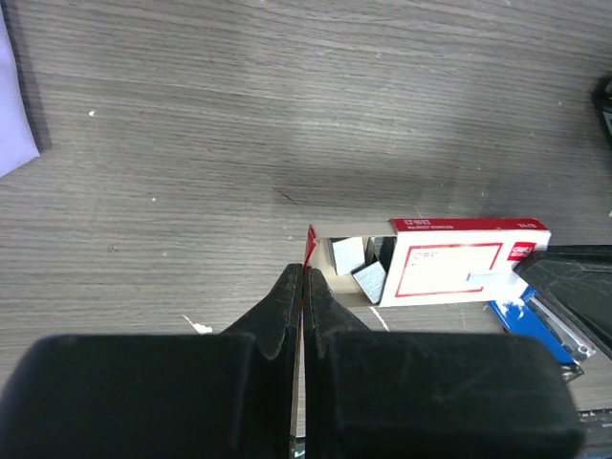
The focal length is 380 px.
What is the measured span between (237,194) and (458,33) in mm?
134

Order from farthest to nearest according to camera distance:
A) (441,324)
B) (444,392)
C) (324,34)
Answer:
(441,324) → (324,34) → (444,392)

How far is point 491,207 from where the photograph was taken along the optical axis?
22.7 centimetres

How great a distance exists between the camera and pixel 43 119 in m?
0.160

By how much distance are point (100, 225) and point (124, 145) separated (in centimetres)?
4.2

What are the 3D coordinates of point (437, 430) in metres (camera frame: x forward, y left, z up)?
(0.029, -0.010, -0.016)

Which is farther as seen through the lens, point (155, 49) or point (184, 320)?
point (184, 320)

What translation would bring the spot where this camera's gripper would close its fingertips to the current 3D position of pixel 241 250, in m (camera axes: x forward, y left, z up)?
(0.055, 0.033, 0.007)

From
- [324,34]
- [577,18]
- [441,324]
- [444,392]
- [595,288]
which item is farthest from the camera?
[441,324]

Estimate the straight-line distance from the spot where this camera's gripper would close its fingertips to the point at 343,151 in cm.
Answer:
7.6

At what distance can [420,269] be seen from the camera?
15.0cm

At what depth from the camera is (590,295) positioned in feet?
0.486

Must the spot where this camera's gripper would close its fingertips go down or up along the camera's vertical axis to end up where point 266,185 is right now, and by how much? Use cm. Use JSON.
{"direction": "up", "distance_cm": 4.0}

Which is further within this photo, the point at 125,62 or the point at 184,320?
the point at 184,320

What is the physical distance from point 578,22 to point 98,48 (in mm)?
231

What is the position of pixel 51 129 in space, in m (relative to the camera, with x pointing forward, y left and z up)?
(0.162, 0.111, 0.044)

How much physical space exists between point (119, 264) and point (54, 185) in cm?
4.8

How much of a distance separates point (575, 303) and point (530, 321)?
4.13 inches

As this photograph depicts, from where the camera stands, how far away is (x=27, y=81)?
0.153m

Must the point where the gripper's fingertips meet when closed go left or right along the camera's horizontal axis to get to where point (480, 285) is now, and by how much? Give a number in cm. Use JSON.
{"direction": "right", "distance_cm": 7.8}

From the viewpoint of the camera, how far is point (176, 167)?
0.179m

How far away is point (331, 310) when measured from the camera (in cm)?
9.7

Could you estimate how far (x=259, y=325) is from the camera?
8.6 centimetres

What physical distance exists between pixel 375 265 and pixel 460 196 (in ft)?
0.333

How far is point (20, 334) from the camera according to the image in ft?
0.648

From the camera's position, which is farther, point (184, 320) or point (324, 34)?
point (184, 320)

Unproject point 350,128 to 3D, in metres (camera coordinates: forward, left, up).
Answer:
(0.189, -0.022, 0.052)
